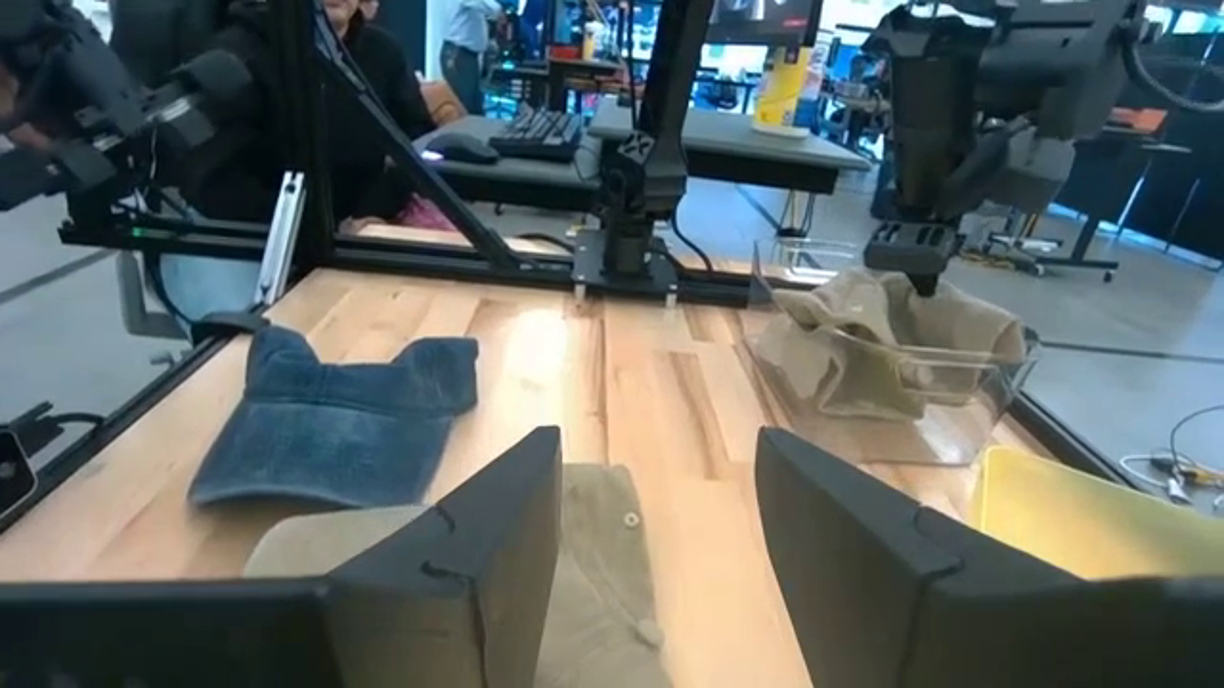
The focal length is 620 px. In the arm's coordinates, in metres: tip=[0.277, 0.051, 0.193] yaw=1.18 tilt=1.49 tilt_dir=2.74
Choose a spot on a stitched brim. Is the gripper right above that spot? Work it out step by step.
Stitched brim: at (333, 455)
Spot straight below the gripper: below the image
Gap right in the image ~ -0.163 m
Gap up in the image ~ 0.225 m
Image right, in the arm's axes = (cos(yaw), sin(yaw)) = (cos(1.18), sin(1.18)) = (0.381, 0.925)
Image up, in the arm's axes = (-sin(yaw), cos(yaw)) = (-0.925, 0.381)
Move = gap right * image right + gap up * image up = -0.163 * (0.381, 0.925) + 0.225 * (-0.925, 0.381) = (-0.270, -0.065) m
Target = tip + move = (0.277, 0.051) + (-0.270, -0.065) = (0.007, -0.014) m
Length of the move = sqrt((-0.270)**2 + (-0.065)**2) = 0.278 m
Lined up (within 0.02 m)? 0.278 >= 0.02, so no
